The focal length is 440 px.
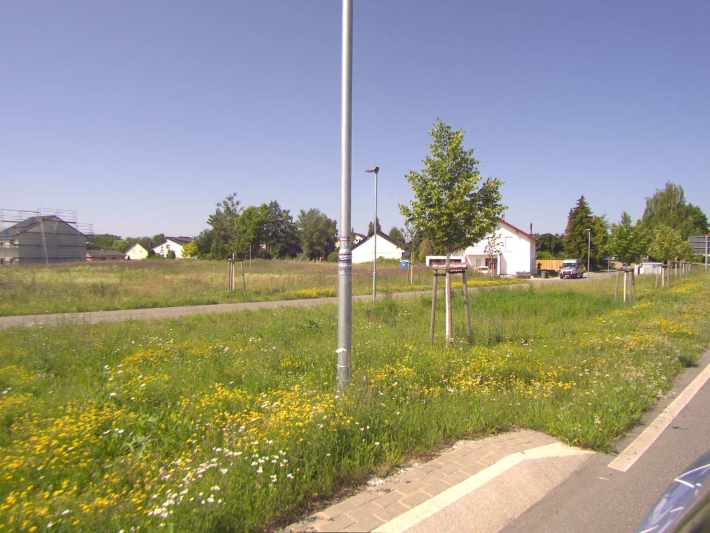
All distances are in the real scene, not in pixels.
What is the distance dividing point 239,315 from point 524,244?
5946 cm

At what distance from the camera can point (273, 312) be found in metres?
13.1

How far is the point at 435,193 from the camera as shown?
9.01m

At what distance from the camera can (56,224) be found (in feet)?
242

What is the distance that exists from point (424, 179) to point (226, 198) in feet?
44.4

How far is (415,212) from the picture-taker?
899cm

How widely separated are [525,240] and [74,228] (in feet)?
246

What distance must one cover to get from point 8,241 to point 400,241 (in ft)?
223

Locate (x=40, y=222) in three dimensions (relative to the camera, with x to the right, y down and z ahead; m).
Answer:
(-52.69, -7.14, 71.52)

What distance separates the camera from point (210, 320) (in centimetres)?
1148

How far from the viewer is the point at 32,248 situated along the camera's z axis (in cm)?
7046

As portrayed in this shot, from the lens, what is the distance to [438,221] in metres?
9.10

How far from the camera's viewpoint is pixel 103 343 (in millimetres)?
7526

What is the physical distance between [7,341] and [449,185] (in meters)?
8.45

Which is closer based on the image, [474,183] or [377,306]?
[474,183]

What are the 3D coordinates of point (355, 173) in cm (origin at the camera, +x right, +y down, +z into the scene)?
(0, -88, 432)

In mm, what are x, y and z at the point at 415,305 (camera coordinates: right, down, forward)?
(2237, 1378, 16389)

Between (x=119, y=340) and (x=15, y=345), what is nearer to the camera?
(x=15, y=345)

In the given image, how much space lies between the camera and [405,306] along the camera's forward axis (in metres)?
16.1

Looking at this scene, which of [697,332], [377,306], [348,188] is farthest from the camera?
[377,306]

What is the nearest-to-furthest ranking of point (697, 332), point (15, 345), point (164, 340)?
point (15, 345), point (164, 340), point (697, 332)

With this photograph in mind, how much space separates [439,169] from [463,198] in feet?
2.37

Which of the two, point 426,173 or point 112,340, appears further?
point 426,173
